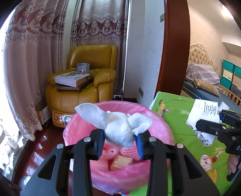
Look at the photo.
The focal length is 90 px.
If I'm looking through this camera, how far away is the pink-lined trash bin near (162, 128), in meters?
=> 0.204
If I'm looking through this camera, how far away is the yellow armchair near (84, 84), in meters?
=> 1.007
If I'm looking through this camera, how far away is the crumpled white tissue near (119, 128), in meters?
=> 0.090
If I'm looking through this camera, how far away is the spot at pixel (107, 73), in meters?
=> 0.955
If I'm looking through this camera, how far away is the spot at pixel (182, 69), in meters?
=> 0.692
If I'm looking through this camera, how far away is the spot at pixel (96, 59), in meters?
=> 1.334
